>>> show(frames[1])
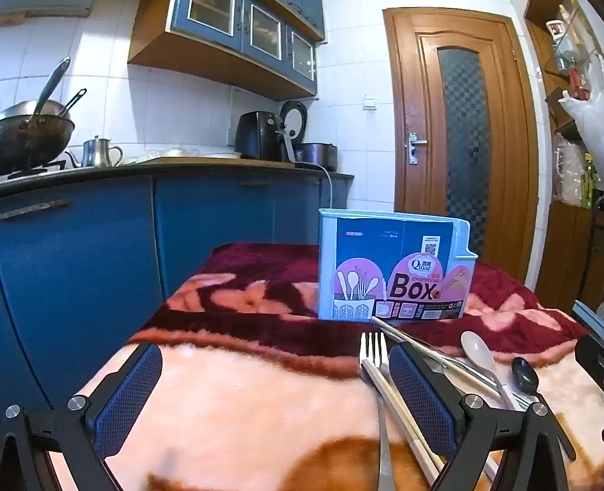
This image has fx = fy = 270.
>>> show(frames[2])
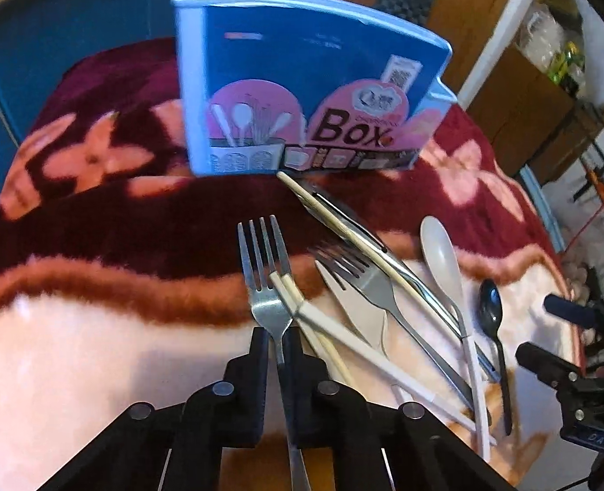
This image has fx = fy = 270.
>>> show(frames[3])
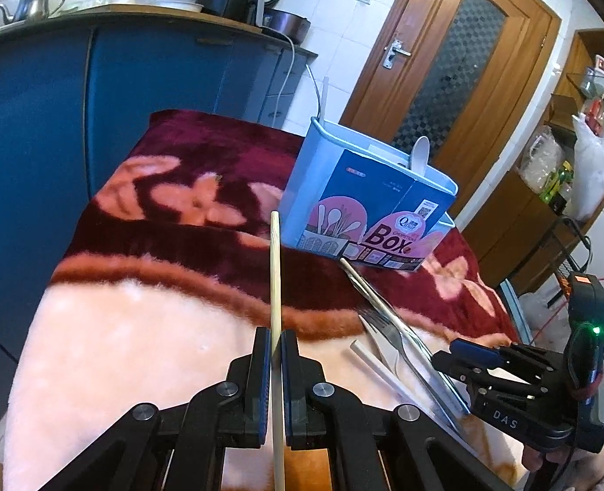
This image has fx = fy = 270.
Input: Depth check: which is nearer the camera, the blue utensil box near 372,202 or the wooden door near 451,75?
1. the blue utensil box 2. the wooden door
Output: 1.
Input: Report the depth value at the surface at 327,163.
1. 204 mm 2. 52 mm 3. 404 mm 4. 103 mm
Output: 1.
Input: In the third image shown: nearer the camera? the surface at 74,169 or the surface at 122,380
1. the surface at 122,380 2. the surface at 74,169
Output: 1.
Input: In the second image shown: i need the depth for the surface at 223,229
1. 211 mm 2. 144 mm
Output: 2.
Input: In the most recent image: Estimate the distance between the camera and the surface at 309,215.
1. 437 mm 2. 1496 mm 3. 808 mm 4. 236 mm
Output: 4.
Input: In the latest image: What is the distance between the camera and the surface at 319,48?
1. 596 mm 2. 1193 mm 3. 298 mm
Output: 2.
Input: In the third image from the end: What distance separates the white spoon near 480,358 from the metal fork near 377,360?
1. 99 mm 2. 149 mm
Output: 1.
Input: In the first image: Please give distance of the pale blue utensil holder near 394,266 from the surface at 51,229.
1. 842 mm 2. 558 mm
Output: 2.
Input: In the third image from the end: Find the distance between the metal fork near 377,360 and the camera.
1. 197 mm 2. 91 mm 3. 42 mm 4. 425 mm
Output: 1.
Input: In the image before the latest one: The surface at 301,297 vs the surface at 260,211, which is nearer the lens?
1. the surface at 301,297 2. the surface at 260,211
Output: 1.
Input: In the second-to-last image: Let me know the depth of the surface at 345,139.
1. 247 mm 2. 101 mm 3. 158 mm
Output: 3.
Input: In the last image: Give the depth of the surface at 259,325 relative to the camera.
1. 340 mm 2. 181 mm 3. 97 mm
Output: 2.
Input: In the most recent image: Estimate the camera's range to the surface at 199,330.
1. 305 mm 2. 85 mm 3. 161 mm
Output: 3.
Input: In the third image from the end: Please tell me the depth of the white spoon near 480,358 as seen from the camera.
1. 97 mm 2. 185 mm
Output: 2.
